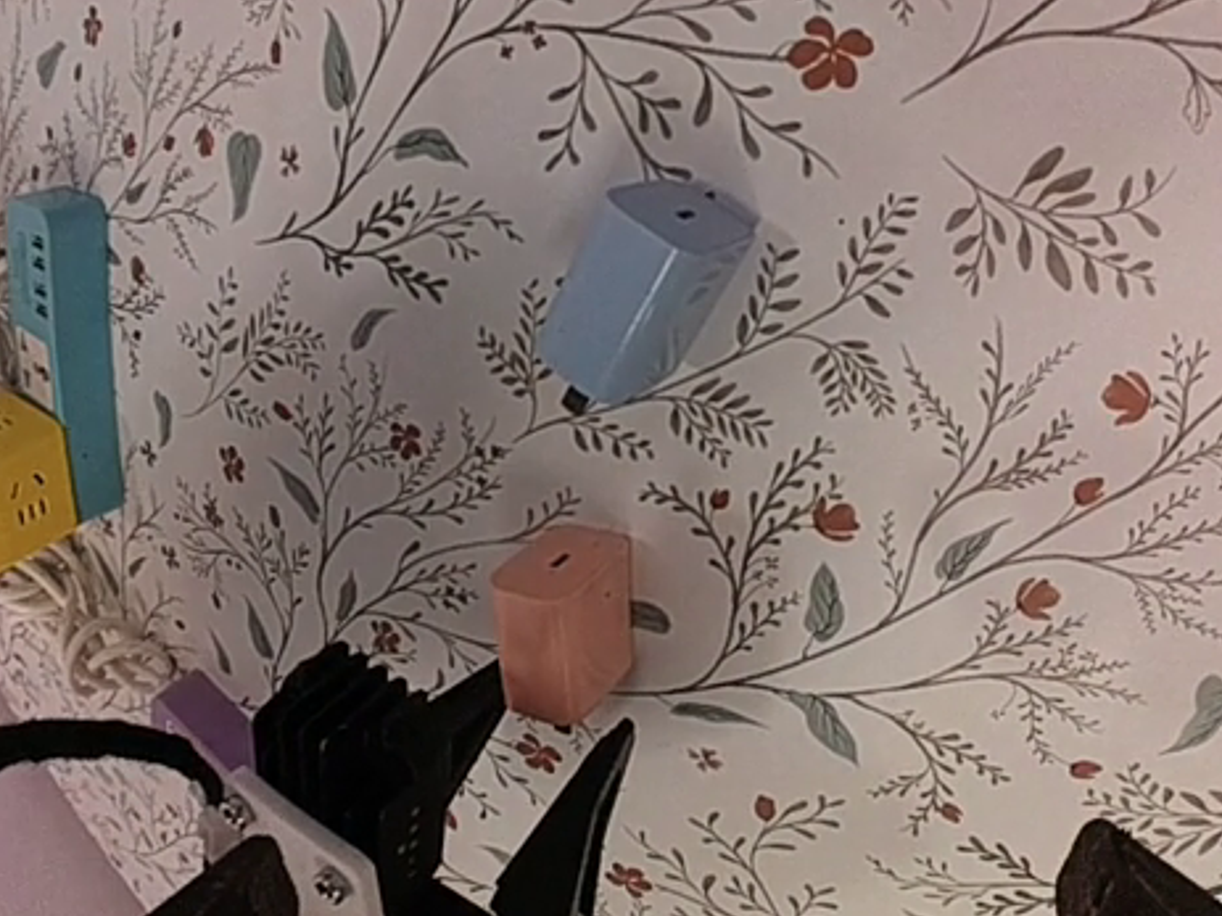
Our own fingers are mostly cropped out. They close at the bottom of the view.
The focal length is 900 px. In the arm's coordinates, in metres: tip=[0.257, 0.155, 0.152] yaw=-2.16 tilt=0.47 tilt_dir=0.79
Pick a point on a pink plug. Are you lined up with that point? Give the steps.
Pink plug: pixel (566, 587)
Spot straight below the gripper: (932, 461)
Gap right in the image ≈ -0.086 m
Gap up in the image ≈ -0.037 m
Image right, in the arm's axes = (cos(yaw), sin(yaw)) = (cos(-2.16), sin(-2.16)) = (-0.556, -0.831)
Image up, in the arm's axes = (-sin(yaw), cos(yaw)) = (0.831, -0.556)
Move = gap right × image right + gap up × image up = -0.086 × (-0.556, -0.831) + (-0.037) × (0.831, -0.556) = (0.017, 0.092) m
New position = tip + move = (0.257, 0.155) + (0.017, 0.092) = (0.274, 0.247) m
Distance to move = √(0.017² + 0.092²) = 0.094 m
Lined up (within 0.02 m)? 0.094 ≥ 0.02, so no
